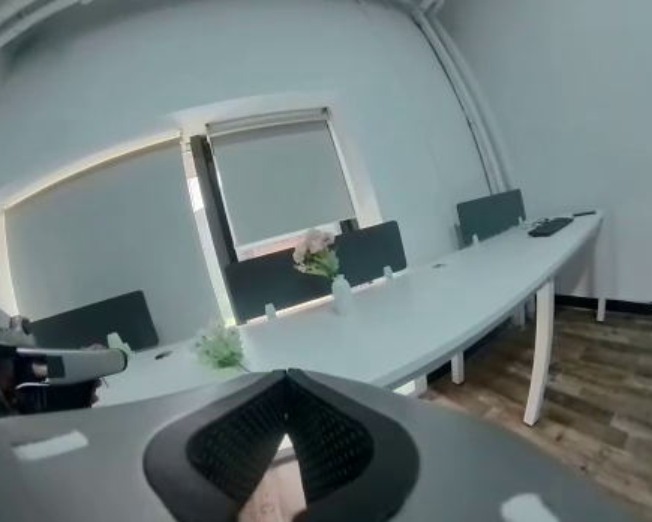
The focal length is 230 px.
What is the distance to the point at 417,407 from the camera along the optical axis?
65 mm

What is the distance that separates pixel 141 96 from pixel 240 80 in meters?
0.489

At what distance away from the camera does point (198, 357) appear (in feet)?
1.722

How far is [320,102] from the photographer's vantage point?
1127mm

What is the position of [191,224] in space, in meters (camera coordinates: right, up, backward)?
(-0.625, 0.173, -0.935)

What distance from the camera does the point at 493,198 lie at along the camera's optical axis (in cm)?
125.9

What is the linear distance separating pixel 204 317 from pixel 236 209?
21.66 inches

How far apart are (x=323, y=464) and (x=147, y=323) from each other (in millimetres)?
964

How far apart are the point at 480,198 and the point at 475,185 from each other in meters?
0.258

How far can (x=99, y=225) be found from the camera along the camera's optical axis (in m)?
0.775

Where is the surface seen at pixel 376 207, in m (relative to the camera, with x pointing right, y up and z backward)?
(0.255, 0.262, -1.108)

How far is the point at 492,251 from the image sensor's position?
3.201 ft

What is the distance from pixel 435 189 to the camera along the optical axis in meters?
1.251

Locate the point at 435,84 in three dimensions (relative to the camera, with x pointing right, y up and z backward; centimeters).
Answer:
(81.6, 124.0, -132.2)

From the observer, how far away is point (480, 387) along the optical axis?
1.075 m

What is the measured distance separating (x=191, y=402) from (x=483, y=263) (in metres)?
1.039

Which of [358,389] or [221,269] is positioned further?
[221,269]

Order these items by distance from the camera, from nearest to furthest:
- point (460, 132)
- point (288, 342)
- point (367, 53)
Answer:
point (288, 342)
point (367, 53)
point (460, 132)

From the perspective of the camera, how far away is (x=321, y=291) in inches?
36.54

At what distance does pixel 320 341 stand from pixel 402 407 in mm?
531

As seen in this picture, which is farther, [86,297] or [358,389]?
[86,297]

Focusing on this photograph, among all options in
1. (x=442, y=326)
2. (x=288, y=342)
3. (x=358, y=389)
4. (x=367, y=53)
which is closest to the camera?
(x=358, y=389)

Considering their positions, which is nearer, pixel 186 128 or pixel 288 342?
pixel 288 342
